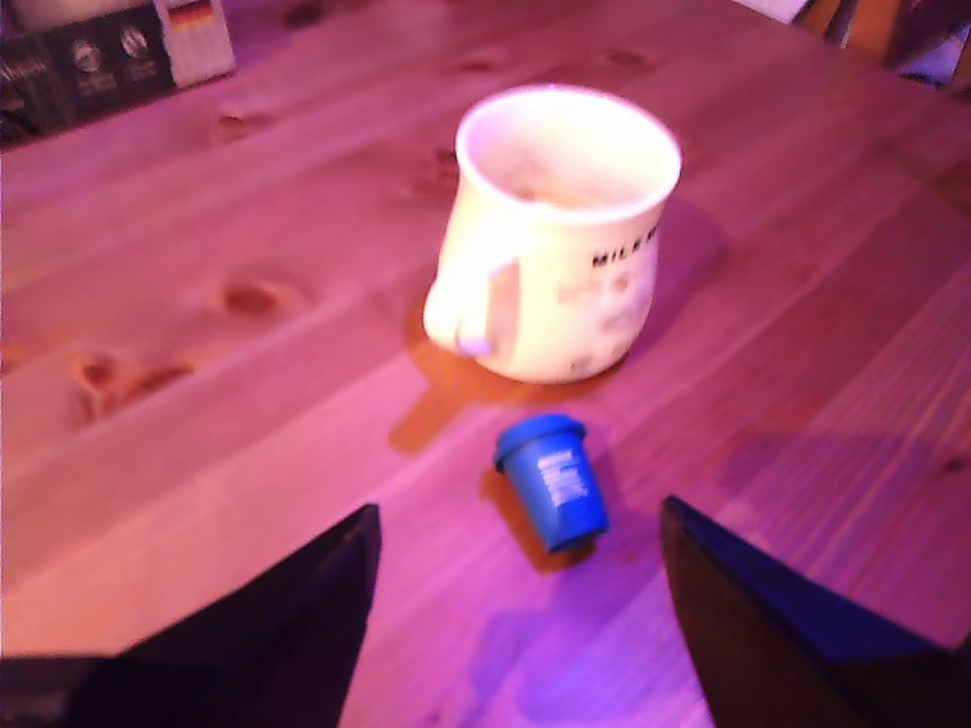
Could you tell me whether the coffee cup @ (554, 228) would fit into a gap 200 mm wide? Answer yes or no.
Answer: yes
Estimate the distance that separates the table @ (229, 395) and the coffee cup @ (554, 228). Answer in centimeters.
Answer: approx. 14.8 cm
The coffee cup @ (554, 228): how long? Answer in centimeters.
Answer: approx. 11.9 cm
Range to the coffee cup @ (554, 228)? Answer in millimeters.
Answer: approx. 229 mm
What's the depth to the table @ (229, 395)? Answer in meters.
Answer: approx. 0.280 m
